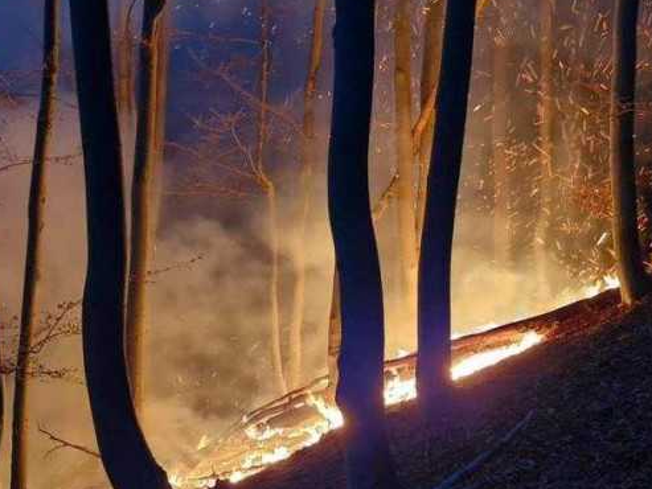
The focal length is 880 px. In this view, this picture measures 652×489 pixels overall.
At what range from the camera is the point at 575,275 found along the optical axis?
19053 mm

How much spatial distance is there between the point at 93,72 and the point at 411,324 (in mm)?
11223

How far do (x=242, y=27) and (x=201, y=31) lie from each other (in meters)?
1.51

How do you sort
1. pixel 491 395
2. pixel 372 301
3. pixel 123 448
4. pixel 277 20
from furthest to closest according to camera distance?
pixel 277 20
pixel 491 395
pixel 123 448
pixel 372 301

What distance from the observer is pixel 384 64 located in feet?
73.6

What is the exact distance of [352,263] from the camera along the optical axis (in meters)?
5.46

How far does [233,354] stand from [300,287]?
600 centimetres

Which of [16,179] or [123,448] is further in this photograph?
[16,179]

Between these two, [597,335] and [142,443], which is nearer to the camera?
[142,443]

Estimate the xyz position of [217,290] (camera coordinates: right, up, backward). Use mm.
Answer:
(-3286, -1380, -26421)

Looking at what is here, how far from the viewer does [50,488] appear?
22.6m

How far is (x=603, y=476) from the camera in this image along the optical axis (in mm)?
5123

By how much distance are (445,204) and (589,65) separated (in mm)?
13878

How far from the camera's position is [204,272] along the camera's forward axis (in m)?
26.4

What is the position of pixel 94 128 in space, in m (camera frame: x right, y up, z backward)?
(-1.83, 0.92, -6.86)

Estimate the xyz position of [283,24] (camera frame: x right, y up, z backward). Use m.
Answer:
(-1.48, 7.42, -30.33)

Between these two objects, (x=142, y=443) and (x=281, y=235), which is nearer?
(x=142, y=443)

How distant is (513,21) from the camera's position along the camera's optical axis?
21332mm

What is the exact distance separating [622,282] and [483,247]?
973 cm

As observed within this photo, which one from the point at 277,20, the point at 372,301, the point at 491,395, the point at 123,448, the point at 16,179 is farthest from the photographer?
the point at 277,20

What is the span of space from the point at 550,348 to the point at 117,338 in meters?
6.12

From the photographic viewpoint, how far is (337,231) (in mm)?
5518

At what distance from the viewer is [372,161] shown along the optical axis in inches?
1032
